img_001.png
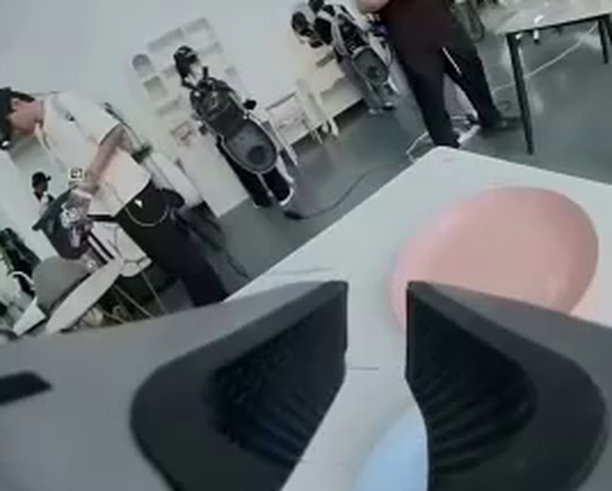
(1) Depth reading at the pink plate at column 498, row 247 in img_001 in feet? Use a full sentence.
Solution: Judging by eye, the pink plate at column 498, row 247 in img_001 is 1.4 feet from the camera.
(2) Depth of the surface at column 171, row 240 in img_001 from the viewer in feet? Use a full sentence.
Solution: The distance from the camera to the surface at column 171, row 240 in img_001 is 6.0 feet.
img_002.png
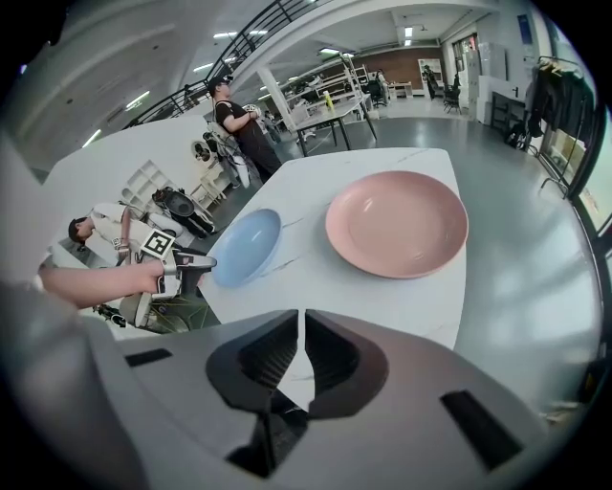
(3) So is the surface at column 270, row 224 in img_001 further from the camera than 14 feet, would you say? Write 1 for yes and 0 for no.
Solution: 0
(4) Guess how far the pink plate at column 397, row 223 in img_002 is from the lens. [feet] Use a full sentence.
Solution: Looking through the camera, the pink plate at column 397, row 223 in img_002 is about 0.8 feet away.
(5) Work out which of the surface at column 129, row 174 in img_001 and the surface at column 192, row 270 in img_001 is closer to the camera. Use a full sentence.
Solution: Of the surface at column 129, row 174 in img_001 and the surface at column 192, row 270 in img_001, the one in front from the camera's view is the surface at column 129, row 174 in img_001.
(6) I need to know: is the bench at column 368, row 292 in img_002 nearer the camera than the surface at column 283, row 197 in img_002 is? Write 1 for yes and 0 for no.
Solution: 1
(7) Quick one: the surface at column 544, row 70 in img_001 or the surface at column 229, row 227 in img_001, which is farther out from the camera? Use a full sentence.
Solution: From the camera's viewpoint, the farther of the surface at column 229, row 227 in img_001 and the surface at column 544, row 70 in img_001 is the surface at column 229, row 227 in img_001.
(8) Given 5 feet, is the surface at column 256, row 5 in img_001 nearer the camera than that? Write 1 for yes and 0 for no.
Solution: 0
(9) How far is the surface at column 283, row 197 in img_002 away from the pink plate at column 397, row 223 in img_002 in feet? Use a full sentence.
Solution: From the surface at column 283, row 197 in img_002 to the pink plate at column 397, row 223 in img_002 it is 1.2 feet.
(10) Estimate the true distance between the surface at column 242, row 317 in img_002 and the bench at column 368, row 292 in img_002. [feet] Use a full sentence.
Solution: The actual distance between the surface at column 242, row 317 in img_002 and the bench at column 368, row 292 in img_002 is close to 0.9 feet.
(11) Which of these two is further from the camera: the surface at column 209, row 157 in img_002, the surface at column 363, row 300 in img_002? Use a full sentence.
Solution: Between the surface at column 363, row 300 in img_002 and the surface at column 209, row 157 in img_002, the one that lies farther from the camera is the surface at column 209, row 157 in img_002.
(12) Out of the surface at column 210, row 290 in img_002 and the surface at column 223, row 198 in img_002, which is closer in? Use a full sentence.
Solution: Between the surface at column 210, row 290 in img_002 and the surface at column 223, row 198 in img_002, the lens is nearest to the surface at column 210, row 290 in img_002.
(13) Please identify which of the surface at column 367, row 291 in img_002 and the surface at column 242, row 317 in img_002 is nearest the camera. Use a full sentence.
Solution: Looking at the surface at column 367, row 291 in img_002 and the surface at column 242, row 317 in img_002, what sits nearer the lens is the surface at column 367, row 291 in img_002.
